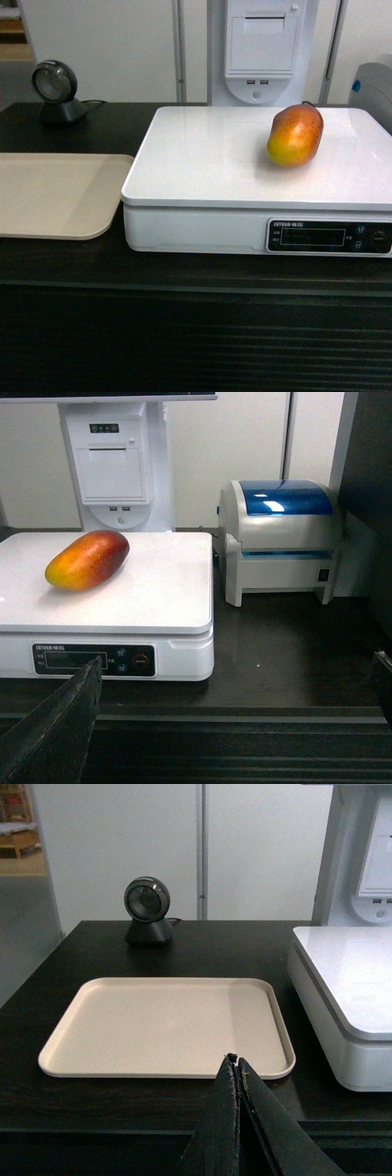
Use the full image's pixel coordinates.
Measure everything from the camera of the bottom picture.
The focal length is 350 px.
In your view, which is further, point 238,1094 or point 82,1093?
point 82,1093

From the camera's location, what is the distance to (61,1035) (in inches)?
18.24

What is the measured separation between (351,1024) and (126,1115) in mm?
243

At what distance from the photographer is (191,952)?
0.70 m

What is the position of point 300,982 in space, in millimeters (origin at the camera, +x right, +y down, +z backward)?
(153, 5, -504)

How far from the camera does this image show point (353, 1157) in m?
0.35

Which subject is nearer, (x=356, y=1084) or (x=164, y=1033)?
(x=356, y=1084)

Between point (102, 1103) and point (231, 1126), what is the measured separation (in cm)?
33.0

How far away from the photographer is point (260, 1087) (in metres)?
0.08

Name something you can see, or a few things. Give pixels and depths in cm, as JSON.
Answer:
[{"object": "round black scanner", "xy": [148, 909], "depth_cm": 70.6}, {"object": "flat beige tray", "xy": [164, 1026], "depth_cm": 48.2}]

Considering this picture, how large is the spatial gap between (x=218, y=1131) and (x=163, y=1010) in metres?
0.45

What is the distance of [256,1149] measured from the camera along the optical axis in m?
0.07

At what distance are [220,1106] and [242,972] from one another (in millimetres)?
546

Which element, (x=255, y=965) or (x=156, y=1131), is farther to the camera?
(x=255, y=965)

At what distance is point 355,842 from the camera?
22.38 inches

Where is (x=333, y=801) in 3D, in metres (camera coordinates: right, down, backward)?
(0.235, -0.306, -0.596)

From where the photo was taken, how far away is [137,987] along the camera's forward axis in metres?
0.58

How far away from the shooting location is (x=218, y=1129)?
70mm
